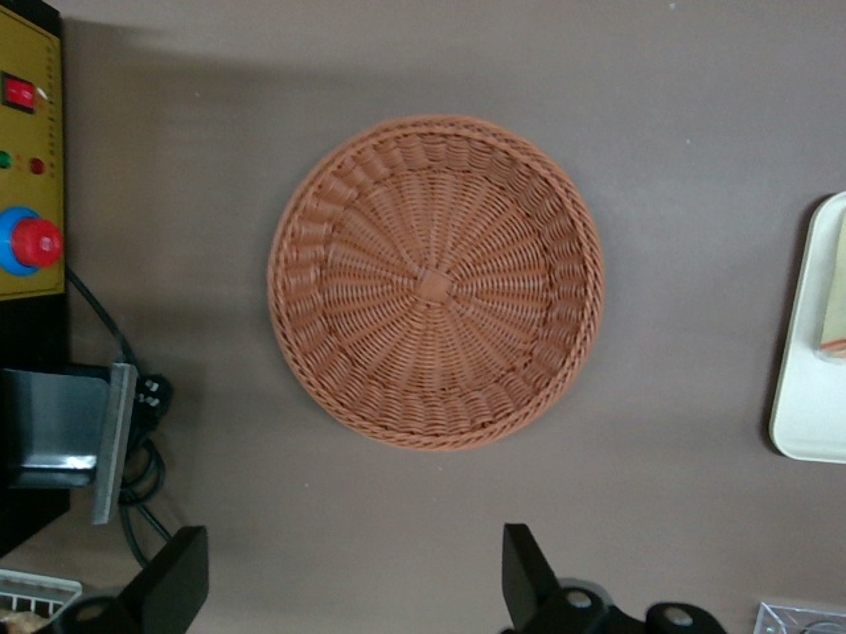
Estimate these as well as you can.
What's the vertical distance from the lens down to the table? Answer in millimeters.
505 mm
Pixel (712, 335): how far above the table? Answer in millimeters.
0 mm
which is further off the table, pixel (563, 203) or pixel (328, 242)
pixel (563, 203)
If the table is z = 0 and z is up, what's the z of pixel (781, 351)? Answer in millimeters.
0 mm
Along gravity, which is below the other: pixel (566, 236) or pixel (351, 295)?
pixel (351, 295)
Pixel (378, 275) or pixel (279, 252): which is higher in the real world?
pixel (279, 252)
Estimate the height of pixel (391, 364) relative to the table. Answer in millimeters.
20 mm
